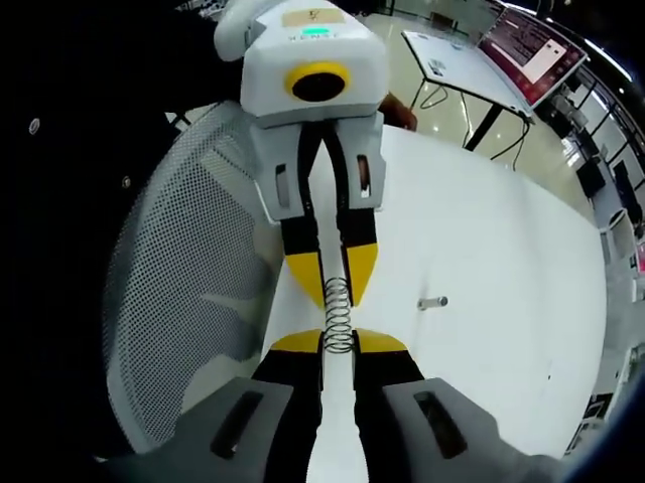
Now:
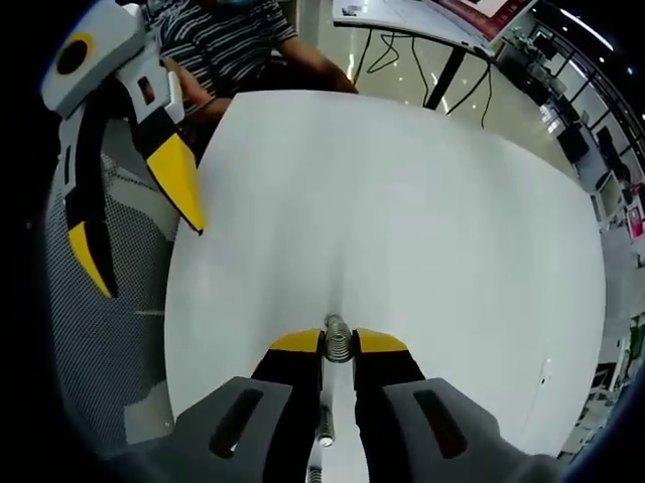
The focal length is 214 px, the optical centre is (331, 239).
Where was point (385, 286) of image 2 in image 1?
[454, 281]
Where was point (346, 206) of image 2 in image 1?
[431, 224]
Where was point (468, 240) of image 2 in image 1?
[502, 257]
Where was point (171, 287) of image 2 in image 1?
[289, 271]
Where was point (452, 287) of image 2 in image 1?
[492, 287]
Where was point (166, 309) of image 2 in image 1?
[280, 290]
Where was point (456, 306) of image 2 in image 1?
[494, 300]
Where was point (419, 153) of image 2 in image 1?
[474, 191]
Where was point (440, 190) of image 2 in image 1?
[487, 220]
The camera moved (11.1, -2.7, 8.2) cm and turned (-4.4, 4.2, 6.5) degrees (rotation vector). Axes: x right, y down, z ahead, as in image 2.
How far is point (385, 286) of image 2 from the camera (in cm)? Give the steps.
Match in image 1: (454, 281)
Lens distortion: too large to triangulate
Depth by eye ~ 20.6 cm
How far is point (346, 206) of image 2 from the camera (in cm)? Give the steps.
Match in image 1: (431, 224)
Lens distortion: too large to triangulate
Depth by eye ~ 22.9 cm
